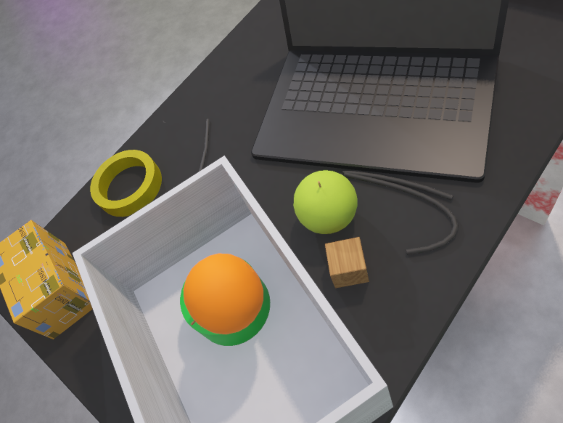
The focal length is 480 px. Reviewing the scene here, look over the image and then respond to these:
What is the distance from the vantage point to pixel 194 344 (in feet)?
1.863

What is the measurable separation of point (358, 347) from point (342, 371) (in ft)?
0.396

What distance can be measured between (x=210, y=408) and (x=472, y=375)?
2.385 ft

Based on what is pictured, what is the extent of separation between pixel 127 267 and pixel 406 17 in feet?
1.642

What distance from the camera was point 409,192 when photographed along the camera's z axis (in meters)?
0.597

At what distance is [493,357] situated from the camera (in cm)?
104.9

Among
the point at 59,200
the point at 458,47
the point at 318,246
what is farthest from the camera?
the point at 59,200

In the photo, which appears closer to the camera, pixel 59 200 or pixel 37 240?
pixel 37 240

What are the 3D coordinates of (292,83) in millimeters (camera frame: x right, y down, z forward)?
(16, -193, 726)

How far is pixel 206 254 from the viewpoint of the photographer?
626 millimetres

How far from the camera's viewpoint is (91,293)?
497 mm

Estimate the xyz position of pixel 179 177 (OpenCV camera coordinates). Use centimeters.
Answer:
(-15.0, -5.0, 70.5)

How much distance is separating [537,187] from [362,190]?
64.7cm

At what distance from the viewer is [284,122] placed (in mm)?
693

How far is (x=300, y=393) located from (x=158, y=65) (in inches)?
62.44

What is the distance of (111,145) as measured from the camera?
5.465 feet

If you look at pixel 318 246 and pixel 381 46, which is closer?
pixel 318 246

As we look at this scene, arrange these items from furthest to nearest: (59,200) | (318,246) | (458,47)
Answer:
1. (59,200)
2. (458,47)
3. (318,246)

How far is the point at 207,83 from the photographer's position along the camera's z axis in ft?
2.596

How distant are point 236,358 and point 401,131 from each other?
14.10 inches

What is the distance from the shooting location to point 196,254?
0.629 metres

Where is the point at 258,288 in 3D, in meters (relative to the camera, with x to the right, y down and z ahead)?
(-0.023, 0.077, 0.480)
